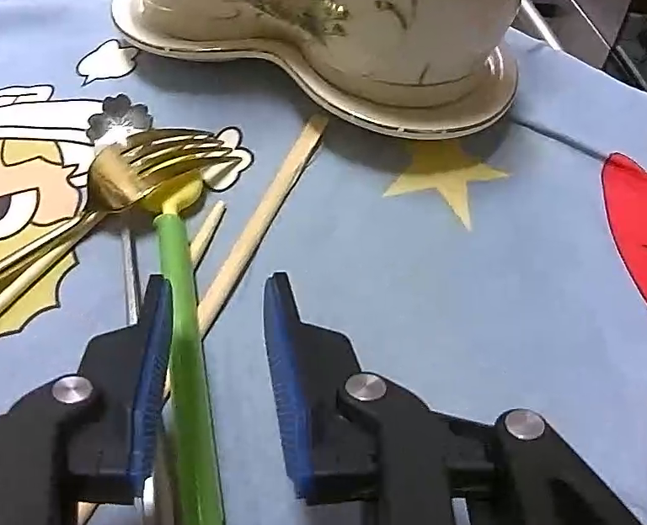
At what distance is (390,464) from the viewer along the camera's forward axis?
0.071 m

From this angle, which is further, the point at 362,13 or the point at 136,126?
the point at 136,126

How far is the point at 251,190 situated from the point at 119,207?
0.047m

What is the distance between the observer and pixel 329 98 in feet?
0.580

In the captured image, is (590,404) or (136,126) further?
(136,126)

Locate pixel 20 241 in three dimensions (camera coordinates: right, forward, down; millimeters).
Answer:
(-107, 162, -4)

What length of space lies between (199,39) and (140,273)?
10.2cm

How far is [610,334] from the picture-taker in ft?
0.524

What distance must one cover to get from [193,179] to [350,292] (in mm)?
67

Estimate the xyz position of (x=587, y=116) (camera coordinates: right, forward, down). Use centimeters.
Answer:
(12.6, 21.2, -6.0)

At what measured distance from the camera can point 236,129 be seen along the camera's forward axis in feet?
0.651

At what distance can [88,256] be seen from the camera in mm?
164

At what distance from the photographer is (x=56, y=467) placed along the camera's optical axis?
62mm

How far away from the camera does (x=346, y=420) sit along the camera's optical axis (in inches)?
3.30

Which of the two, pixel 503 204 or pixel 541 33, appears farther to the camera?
pixel 541 33

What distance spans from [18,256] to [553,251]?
18.9 centimetres

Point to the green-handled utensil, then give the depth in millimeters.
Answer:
[189,372], 139 millimeters

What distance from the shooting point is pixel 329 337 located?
0.105m
